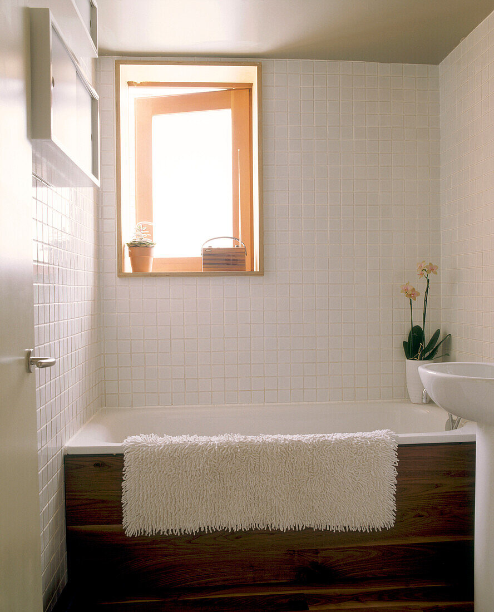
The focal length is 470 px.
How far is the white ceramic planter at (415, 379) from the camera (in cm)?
249.4
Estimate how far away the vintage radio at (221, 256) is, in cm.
252.5
